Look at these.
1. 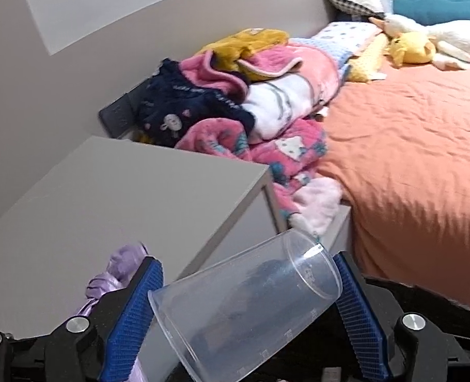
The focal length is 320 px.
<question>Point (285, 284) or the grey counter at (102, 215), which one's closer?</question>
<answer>Pretty sure it's point (285, 284).</answer>
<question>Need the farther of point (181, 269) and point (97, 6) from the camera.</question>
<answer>The more distant is point (97, 6).</answer>
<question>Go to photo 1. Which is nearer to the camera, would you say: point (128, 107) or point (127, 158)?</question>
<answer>Pretty sure it's point (127, 158).</answer>
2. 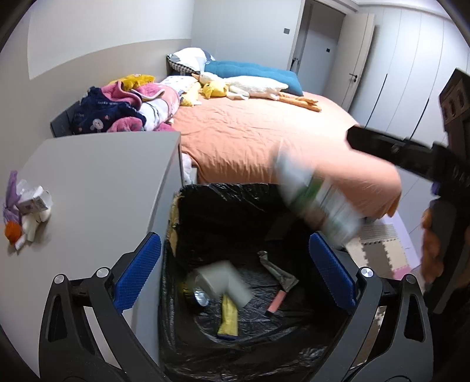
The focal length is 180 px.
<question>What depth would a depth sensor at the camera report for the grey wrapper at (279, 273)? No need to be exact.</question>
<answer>45 cm, roughly.</answer>
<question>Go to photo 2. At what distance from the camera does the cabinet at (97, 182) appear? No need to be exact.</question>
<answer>I'd estimate 24 cm.</answer>
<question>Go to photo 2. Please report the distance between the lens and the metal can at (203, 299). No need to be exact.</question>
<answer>Somewhere near 37 cm.</answer>
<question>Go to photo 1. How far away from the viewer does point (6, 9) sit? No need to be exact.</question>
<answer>Close to 44 cm.</answer>
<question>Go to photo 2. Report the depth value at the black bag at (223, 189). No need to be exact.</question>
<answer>Around 41 cm.</answer>
